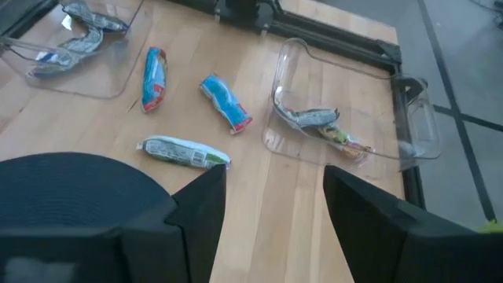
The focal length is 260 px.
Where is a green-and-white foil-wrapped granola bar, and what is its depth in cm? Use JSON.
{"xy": [181, 152], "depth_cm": 36.6}
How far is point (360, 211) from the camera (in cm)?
7.5
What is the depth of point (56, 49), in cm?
40.8
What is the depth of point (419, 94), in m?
0.501
